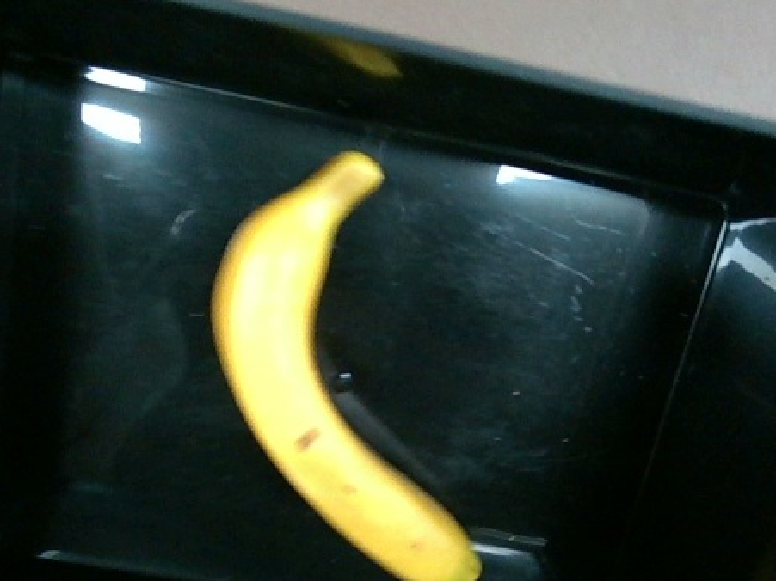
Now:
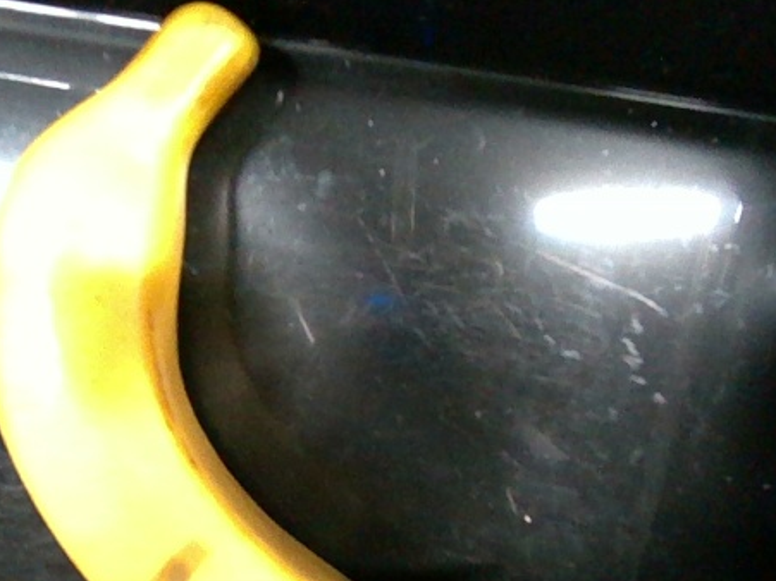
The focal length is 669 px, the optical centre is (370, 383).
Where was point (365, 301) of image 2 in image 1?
[434, 272]
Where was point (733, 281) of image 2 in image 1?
[629, 267]
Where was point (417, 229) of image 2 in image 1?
[464, 234]
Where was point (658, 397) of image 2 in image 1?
[587, 328]
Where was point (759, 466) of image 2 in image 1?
[638, 367]
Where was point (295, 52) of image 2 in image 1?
[404, 133]
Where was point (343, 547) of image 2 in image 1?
[413, 408]
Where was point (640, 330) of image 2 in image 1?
[580, 292]
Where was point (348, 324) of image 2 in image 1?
[424, 284]
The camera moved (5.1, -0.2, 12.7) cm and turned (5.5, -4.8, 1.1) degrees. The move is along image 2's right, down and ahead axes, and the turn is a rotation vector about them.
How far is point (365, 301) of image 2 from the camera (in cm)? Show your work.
Match in image 1: (434, 272)
Lens distortion: small
Corrected for the turn = (434, 272) rotated by (-5.5, 4.8, -1.1) degrees = (489, 335)
Parallax in x = 489 − 365 = 124 px
Pixels from centre = 489 − 370 = 119 px
Depth = (focal length × move right − pixels from centre × move ahead) / parallax = (669 × 5.1 − 119 × 12.7) / 124 = (3411.9 − 1511.3) / 124 = 1900.6 / 124 = 15.3 cm
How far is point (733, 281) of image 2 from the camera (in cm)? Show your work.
Match in image 1: (629, 267)
Lens distortion: small
Corrected for the turn = (629, 267) rotated by (-5.5, 4.8, -1.1) degrees = (690, 324)
Parallax in x = 690 − 733 = -43 px
Pixels from centre = 690 − 370 = 320 px
Depth = (focal length × move right − pixels from centre × move ahead) / parallax = (669 × 5.1 − 320 × 12.7) / (-43) = (3411.9 − 4064) / (-43) = -652.1 / (-43) = 15.2 cm
